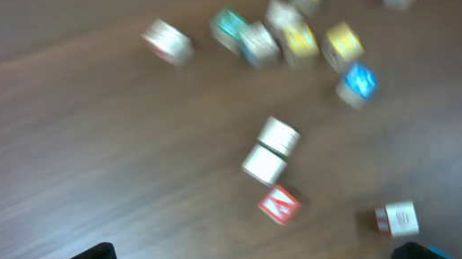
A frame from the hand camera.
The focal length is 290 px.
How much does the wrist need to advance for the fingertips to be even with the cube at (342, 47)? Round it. 29 centimetres
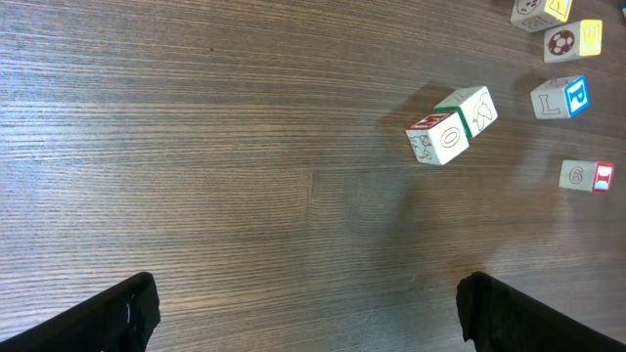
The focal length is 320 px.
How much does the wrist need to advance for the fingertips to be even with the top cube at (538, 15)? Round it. 22 centimetres
